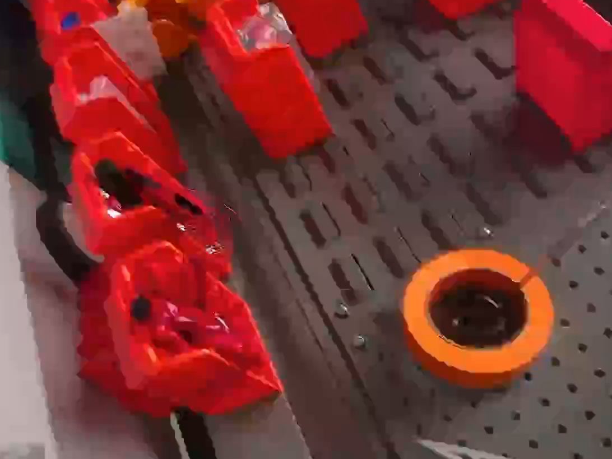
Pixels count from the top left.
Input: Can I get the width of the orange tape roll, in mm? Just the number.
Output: 119
